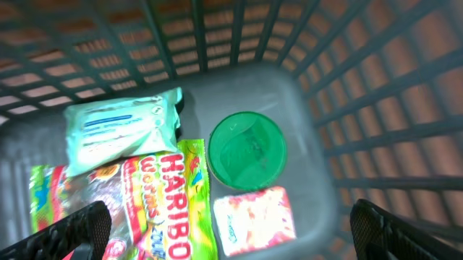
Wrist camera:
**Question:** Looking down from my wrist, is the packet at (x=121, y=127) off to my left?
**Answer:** Yes.

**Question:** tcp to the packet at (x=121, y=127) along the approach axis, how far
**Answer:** About 140 millimetres.

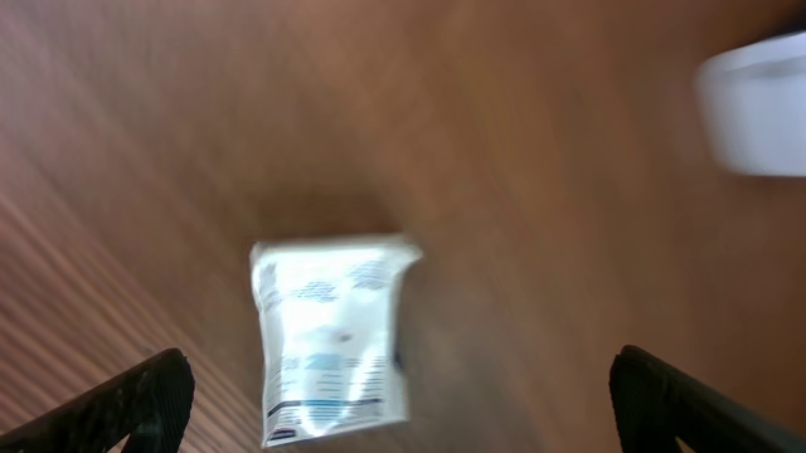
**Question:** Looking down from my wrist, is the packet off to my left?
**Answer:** Yes.

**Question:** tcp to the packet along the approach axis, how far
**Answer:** About 99 millimetres.

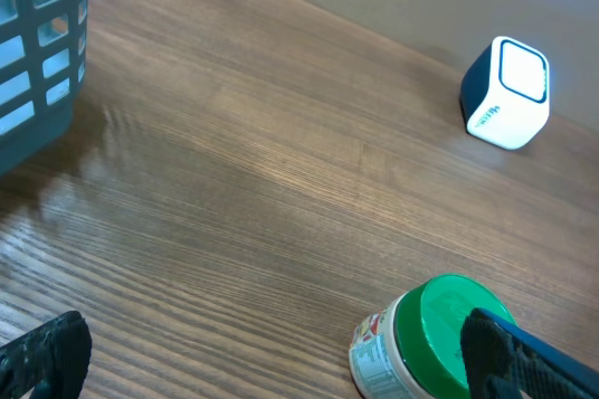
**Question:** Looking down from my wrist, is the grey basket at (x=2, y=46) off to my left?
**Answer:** Yes.

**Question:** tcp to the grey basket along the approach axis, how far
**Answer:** About 119 millimetres.

